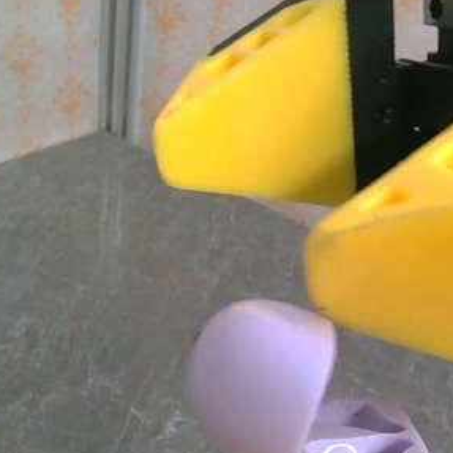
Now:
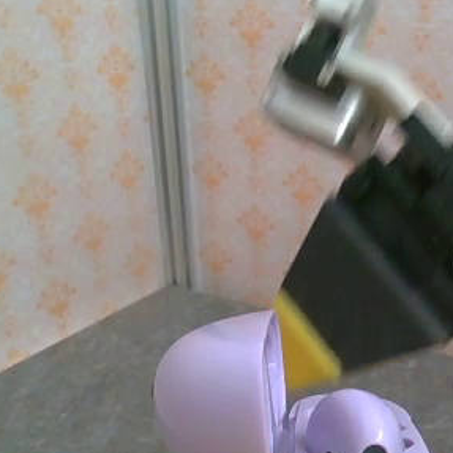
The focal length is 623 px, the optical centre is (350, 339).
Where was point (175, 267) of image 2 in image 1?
[111, 111]
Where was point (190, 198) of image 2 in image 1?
[138, 35]
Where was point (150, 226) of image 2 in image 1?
[89, 58]
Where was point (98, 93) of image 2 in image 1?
out of view
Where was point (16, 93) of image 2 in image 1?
out of view
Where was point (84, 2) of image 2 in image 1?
out of view
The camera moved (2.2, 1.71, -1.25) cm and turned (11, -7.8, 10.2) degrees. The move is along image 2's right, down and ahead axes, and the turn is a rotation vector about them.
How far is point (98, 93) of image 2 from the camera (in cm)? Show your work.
Match in image 1: out of view, so can't triangulate
Estimated depth ~ 73.2 cm
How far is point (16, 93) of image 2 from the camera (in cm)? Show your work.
Match in image 1: out of view, so can't triangulate
Estimated depth ~ 63.8 cm
